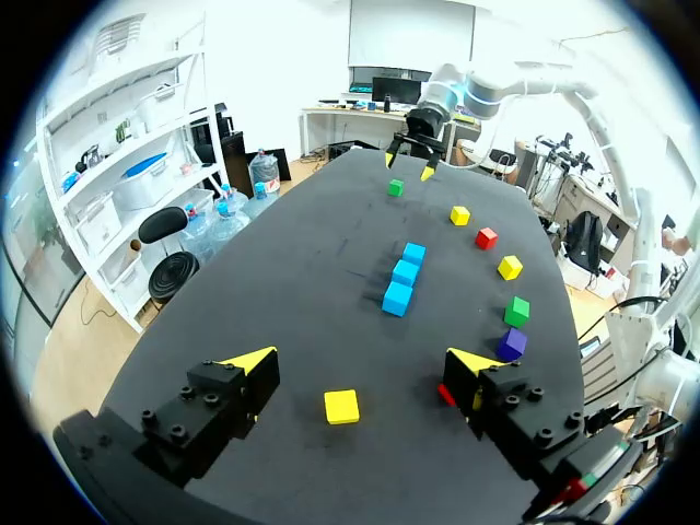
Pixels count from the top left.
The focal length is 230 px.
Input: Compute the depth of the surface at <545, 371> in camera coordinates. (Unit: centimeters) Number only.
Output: 23
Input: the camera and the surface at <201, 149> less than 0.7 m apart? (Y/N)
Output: N
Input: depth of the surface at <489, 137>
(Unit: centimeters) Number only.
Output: 169
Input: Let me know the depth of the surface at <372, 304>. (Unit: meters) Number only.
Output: 0.31
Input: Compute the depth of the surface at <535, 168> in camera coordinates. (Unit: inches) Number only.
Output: 77
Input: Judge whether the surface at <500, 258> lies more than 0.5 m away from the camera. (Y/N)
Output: N
